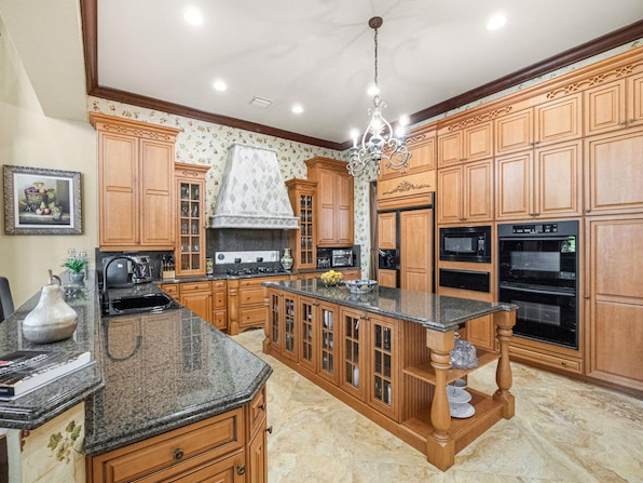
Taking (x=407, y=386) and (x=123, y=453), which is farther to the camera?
(x=407, y=386)

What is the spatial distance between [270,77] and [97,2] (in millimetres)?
1662

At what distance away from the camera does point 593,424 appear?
7.70 ft

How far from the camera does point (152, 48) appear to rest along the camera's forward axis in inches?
120

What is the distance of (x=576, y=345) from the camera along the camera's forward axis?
2998mm

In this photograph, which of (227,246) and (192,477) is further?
(227,246)

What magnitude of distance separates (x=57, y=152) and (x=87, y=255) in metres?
1.25

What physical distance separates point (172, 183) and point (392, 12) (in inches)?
128

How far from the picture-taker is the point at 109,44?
9.80 feet

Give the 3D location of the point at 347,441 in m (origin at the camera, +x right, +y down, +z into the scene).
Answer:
(0.18, 1.38, 2.19)

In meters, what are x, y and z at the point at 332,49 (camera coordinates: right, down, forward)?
(0.11, -1.92, 3.11)

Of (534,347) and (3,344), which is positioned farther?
(534,347)

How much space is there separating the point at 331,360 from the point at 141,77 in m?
3.76

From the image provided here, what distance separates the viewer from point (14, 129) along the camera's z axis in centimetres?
338

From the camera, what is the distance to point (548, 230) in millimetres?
3168

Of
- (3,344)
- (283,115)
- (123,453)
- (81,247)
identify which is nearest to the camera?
(123,453)

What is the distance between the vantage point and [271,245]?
5484 mm

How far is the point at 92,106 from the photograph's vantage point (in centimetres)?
392

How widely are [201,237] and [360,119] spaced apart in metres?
3.03

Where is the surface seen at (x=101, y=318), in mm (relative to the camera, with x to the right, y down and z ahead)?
(-1409, 490, 2021)

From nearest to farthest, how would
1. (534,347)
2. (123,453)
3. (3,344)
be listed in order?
(123,453)
(3,344)
(534,347)

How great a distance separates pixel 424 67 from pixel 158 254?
13.5 ft

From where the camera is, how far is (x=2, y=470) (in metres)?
1.00
